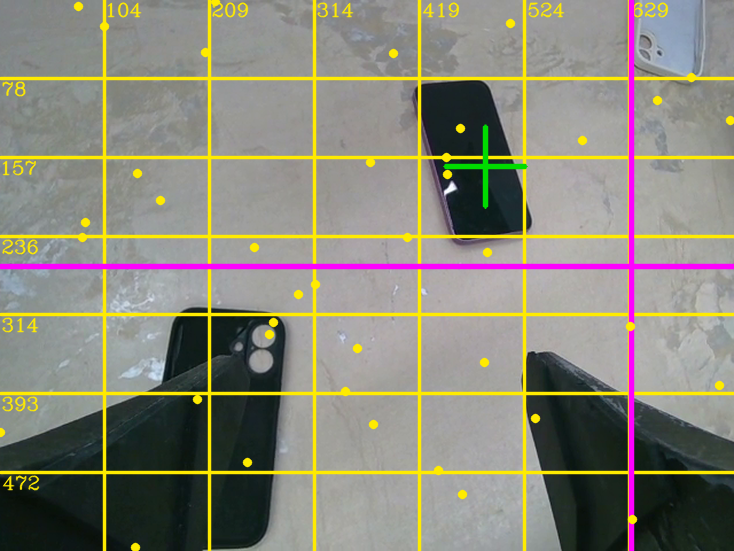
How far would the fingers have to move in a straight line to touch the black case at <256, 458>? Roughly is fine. 222 millimetres
